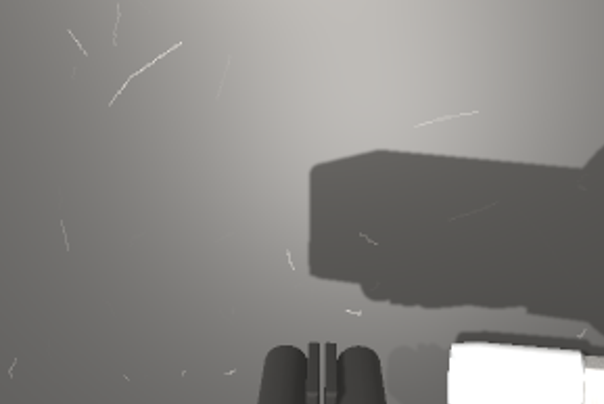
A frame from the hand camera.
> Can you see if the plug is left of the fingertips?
No.
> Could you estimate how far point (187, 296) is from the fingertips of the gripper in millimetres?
About 65 mm.
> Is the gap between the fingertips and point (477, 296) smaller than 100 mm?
Yes.
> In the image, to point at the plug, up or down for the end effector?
Down.
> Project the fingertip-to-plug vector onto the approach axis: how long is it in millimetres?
About 17 mm.
